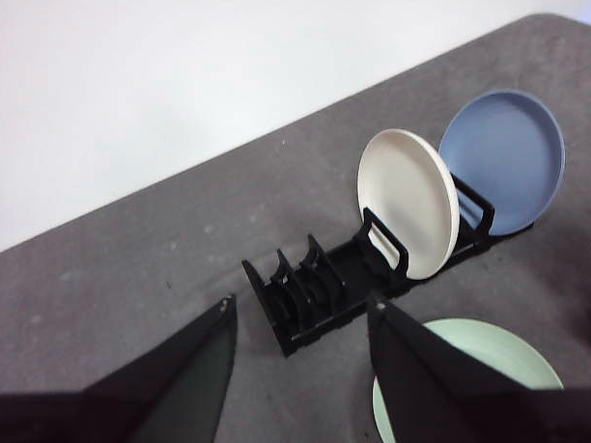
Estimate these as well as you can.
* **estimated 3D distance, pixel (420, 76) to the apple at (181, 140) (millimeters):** Not in this picture
* **viewer distance to pixel (274, 241) (millimeters):** 722
* **blue plate (x, y):** (504, 155)
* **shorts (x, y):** Shorts not found
